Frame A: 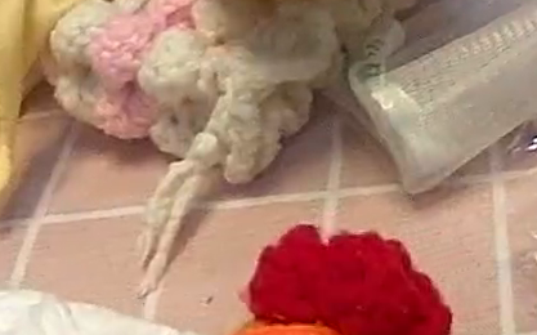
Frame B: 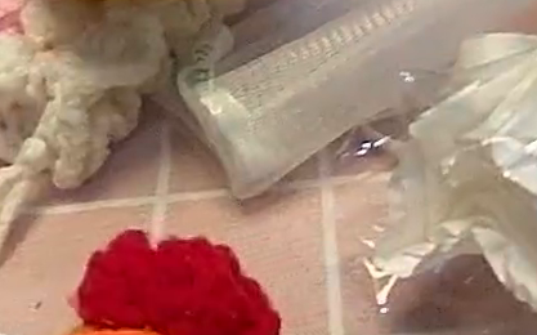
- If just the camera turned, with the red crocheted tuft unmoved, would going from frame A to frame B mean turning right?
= yes
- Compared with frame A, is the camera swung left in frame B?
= no
